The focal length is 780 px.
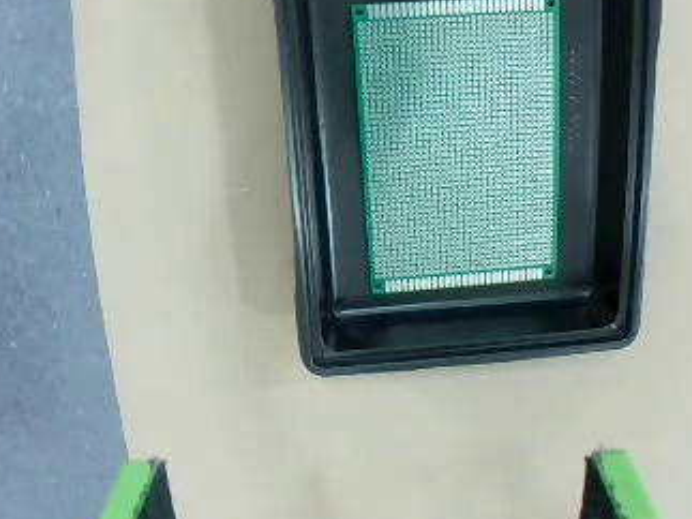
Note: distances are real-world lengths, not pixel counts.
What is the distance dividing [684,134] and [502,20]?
94 millimetres

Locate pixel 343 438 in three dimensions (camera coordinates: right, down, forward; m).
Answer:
(-0.001, 0.084, 0.357)

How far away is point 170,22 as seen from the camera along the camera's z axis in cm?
27.9

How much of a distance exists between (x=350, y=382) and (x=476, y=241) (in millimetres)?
87

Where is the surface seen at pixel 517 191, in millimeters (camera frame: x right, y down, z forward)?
(69, -27, 306)

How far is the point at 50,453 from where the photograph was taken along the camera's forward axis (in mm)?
1432

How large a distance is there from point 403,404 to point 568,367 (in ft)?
0.257

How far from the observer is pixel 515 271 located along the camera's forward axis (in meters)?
0.320

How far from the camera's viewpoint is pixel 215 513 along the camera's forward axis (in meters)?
0.375

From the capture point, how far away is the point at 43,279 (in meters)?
1.274

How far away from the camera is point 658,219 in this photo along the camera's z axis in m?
0.316

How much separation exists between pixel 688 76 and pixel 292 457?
0.817ft

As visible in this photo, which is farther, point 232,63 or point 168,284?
point 168,284

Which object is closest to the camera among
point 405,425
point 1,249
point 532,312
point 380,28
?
point 380,28

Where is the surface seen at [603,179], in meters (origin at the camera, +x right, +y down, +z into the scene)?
(0.103, -0.032, 0.297)

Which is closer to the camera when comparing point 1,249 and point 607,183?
point 607,183

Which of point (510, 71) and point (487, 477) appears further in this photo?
point (487, 477)

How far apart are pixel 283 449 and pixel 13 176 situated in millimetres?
1013

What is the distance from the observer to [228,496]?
0.370 metres

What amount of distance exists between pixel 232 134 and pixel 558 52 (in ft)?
0.430

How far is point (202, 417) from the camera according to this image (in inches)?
13.80

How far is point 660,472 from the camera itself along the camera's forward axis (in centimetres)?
37.3

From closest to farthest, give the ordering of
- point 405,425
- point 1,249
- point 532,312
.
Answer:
point 532,312
point 405,425
point 1,249
